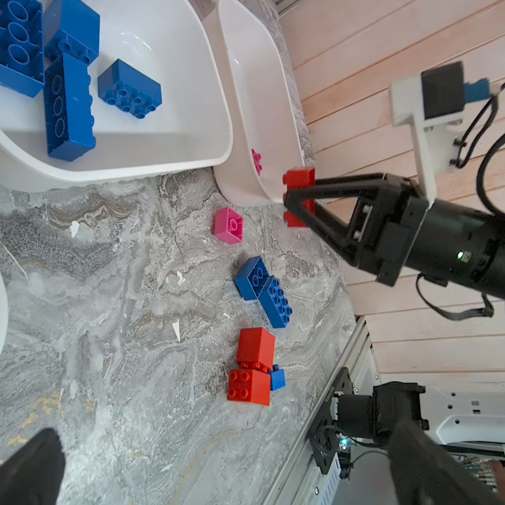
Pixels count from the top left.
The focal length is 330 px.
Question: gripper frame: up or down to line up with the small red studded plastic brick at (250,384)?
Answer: down

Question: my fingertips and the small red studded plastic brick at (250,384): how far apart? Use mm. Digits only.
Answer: 283

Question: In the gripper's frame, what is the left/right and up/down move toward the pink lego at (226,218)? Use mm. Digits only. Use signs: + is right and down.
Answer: 7, 57

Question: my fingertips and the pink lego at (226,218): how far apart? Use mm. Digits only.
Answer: 312

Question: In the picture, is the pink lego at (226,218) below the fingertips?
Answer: no

